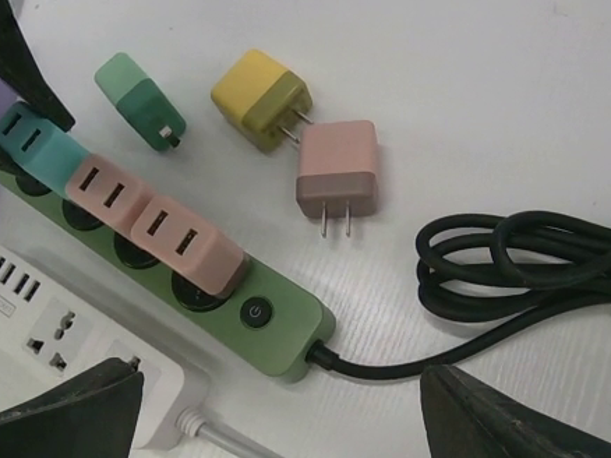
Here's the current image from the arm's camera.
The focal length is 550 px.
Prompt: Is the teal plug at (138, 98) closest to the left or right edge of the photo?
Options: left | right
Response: left

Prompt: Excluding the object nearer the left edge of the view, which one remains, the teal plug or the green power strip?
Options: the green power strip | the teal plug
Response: the green power strip

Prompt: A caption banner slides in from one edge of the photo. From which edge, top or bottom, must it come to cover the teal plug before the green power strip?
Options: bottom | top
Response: top

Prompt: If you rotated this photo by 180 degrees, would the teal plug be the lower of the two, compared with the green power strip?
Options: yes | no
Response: yes

